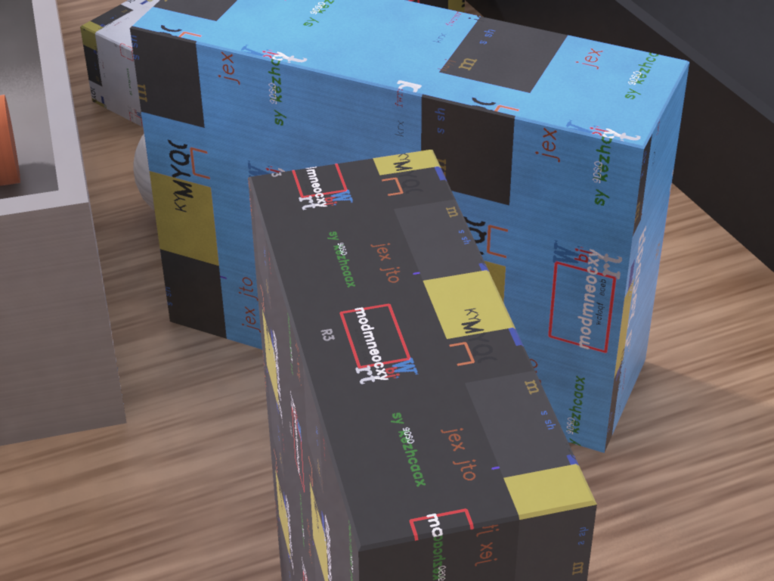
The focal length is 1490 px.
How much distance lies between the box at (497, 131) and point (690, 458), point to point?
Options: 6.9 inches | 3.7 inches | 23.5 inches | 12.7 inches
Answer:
6.9 inches
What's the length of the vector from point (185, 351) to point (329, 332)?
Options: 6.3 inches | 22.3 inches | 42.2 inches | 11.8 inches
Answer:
11.8 inches
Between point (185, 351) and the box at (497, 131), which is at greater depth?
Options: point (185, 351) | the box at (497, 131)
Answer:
point (185, 351)
